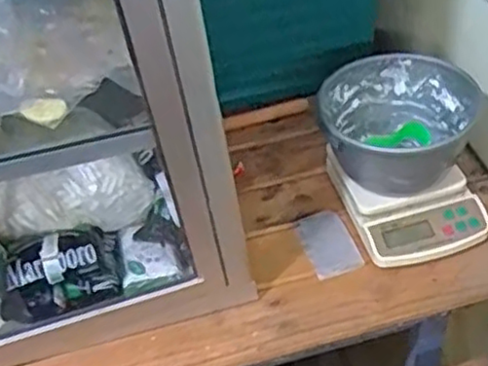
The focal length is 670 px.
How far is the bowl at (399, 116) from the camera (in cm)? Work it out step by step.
Edges: (316, 109), (482, 109)
Physical size ≈ 21.6 cm
Apparent size = 482 − 316 = 166 px
Depth = focal length × physical size / apparent size = 670 × 21.6 / 166 = 87.2 cm
